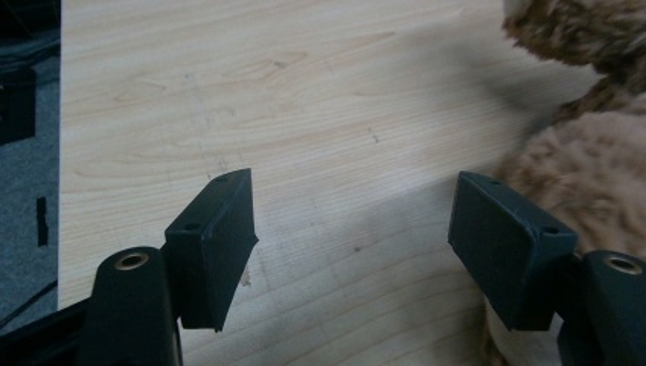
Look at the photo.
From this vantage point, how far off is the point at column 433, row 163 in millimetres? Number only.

191

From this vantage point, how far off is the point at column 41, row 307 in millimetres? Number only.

723

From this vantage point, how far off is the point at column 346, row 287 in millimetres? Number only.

153

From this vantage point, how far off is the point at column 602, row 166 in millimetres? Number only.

89

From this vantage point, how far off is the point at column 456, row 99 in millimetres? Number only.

218

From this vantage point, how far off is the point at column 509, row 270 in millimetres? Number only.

75

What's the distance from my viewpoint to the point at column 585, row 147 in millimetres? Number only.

95

